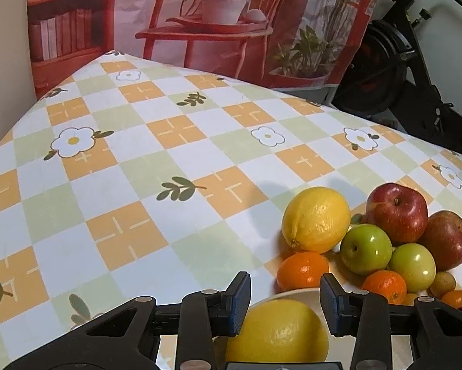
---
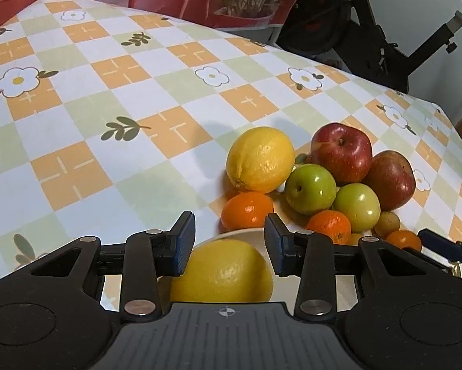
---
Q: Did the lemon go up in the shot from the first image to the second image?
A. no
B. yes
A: B.
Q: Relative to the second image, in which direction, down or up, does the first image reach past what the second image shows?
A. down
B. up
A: B.
